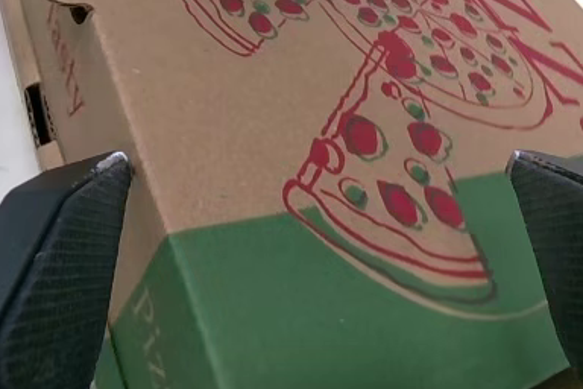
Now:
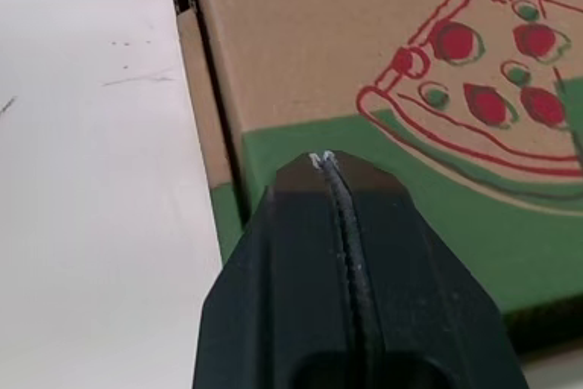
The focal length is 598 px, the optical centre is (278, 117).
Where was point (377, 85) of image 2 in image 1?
[300, 179]
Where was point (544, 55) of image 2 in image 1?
[435, 154]
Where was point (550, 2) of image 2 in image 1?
[430, 102]
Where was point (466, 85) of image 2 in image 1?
[379, 183]
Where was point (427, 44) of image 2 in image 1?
[338, 137]
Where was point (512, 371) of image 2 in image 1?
on the gripper
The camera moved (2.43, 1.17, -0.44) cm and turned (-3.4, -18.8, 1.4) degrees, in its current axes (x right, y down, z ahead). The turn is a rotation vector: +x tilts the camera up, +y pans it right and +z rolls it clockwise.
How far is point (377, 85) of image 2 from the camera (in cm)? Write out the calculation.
Match in image 1: (300, 179)
Lens distortion: small
Corrected for the turn = (300, 179) rotated by (3.4, 18.8, -1.4) degrees = (507, 143)
Shift in x = 507 - 377 = 130 px
Pixels from centre = 507 - 278 = 229 px
Depth = (focal length * move right - pixels from centre * move ahead) / shift = (598 * 2.43 - 229 * (-0.44)) / 130 = (1453.14 - (-100.76)) / 130 = 1553.9 / 130 = 12.0 cm
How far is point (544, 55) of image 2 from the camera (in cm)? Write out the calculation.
Match in image 1: (435, 154)
Lens distortion: small
Corrected for the turn = (435, 154) rotated by (3.4, 18.8, -1.4) degrees = (674, 114)
Shift in x = 674 - 544 = 130 px
Pixels from centre = 674 - 278 = 396 px
Depth = (focal length * move right - pixels from centre * move ahead) / shift = (598 * 2.43 - 396 * (-0.44)) / 130 = (1453.14 - (-174.24)) / 130 = 1627.38 / 130 = 12.5 cm
